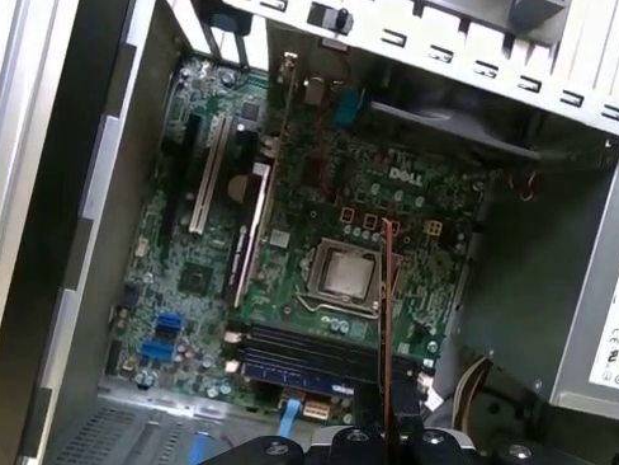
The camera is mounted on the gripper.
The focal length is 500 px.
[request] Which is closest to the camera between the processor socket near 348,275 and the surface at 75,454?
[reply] surface at 75,454
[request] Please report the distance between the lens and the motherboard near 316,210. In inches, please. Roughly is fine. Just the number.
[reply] 15
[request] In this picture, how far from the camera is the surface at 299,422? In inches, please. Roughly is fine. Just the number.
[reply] 16
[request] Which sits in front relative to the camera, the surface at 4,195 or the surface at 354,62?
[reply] surface at 354,62
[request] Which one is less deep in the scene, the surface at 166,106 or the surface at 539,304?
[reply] surface at 539,304
